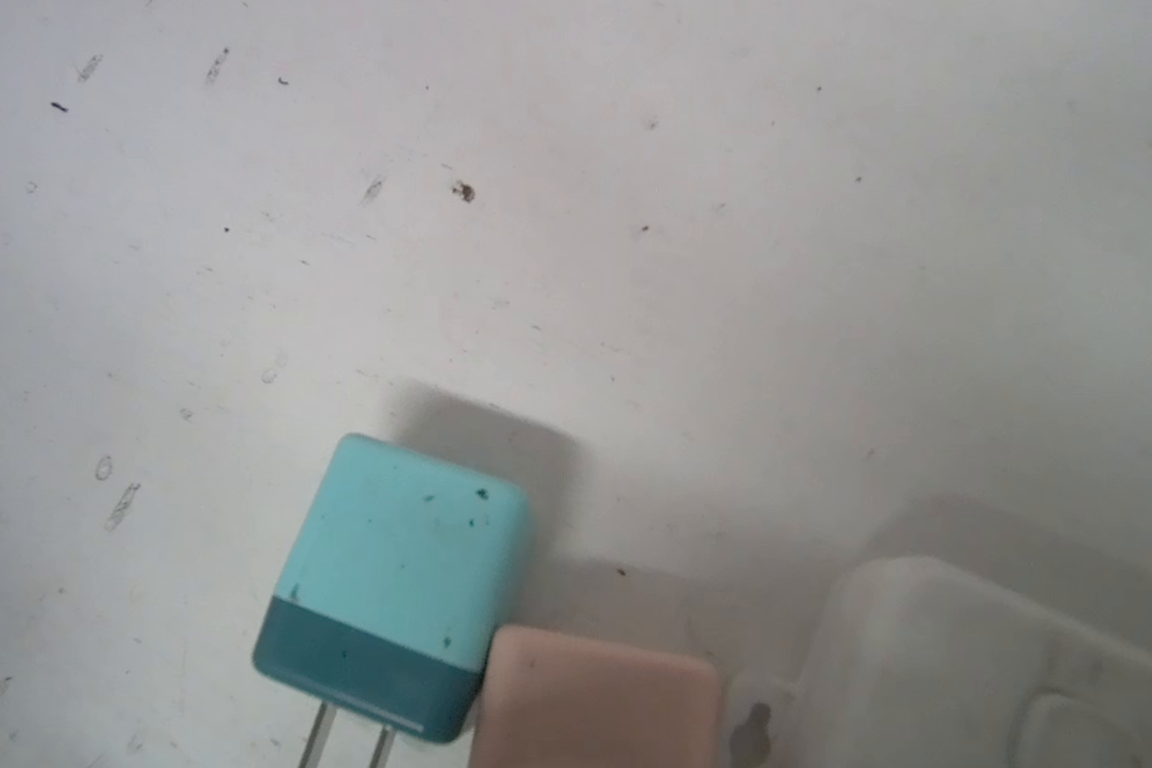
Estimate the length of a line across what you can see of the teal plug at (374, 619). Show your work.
Actual span ≈ 4.0 cm
Opposite edges: (279, 581), (485, 665)
Span in pixels = sqrt((485 - 279)^2 + (665 - 581)^2) = 222 px
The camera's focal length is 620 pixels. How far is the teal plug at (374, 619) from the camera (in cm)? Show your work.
Distance = focal length * actual span / span in pixels = 620 * 4.0 / 222 = 11.2 cm
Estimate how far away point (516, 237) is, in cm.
15.3
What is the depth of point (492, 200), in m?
0.156
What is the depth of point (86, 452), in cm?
15.3
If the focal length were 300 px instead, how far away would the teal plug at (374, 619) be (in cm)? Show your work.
Distance = focal length * actual span / span in pixels = 300 * 4.0 / 222 = 5.4 cm
